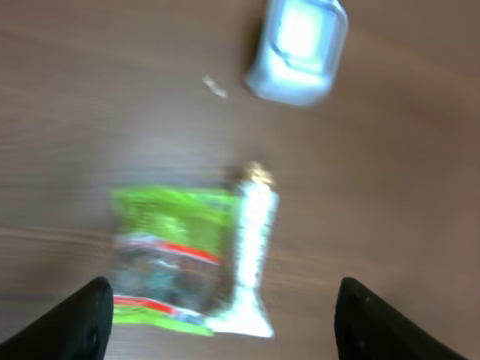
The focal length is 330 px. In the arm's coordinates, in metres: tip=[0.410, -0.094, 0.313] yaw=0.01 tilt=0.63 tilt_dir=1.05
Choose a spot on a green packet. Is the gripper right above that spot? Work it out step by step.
Green packet: at (176, 220)
Spot straight below the gripper: (125, 227)
Gap right in the image ≈ 0.054 m
Gap up in the image ≈ 0.010 m
Image right, in the arm's axes = (cos(yaw), sin(yaw)) = (cos(0.01), sin(0.01)) = (1.000, 0.010)
Image up, in the arm's axes = (-sin(yaw), cos(yaw)) = (-0.010, 1.000)
Move = gap right × image right + gap up × image up = 0.054 × (1.000, 0.010) + 0.010 × (-0.010, 1.000) = (0.054, 0.011) m
Target = tip + move = (0.410, -0.094) + (0.054, 0.011) = (0.464, -0.083) m
Length of the move = √(0.054² + 0.011²) = 0.055 m
Lined up (within 0.02 m)? 0.055 ≥ 0.02, so no
